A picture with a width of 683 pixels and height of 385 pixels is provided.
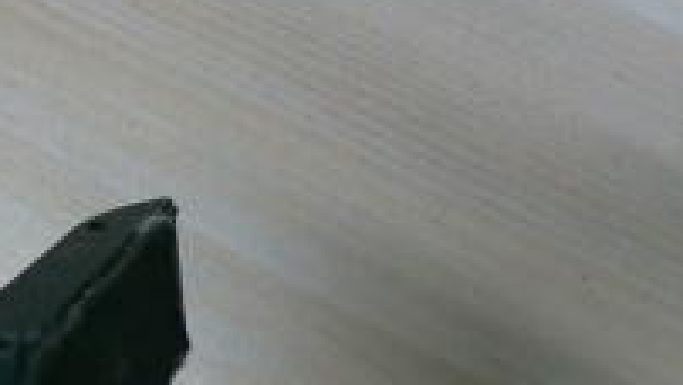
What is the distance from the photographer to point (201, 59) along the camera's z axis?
0.523ft

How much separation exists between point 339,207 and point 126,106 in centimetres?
5.1

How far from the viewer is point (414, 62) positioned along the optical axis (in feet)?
0.504

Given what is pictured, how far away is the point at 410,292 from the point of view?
0.484 feet

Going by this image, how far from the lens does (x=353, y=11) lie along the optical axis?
15.7cm

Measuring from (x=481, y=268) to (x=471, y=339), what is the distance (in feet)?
0.047

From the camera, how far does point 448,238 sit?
0.486ft

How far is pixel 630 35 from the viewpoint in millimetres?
149

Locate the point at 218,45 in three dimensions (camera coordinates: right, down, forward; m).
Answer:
(-0.026, -0.031, 0.160)

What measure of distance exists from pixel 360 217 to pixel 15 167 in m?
0.074

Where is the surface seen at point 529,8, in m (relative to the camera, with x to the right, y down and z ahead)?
(0.040, -0.039, 0.152)

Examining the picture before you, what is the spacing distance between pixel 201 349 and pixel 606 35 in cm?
10.6

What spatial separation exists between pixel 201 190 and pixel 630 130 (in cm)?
8.9

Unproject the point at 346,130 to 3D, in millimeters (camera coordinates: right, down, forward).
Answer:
(1, -13, 154)

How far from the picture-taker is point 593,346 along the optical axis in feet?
0.464

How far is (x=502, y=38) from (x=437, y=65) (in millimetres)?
15

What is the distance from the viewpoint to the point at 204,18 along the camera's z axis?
0.161 m

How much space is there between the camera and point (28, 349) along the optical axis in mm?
64
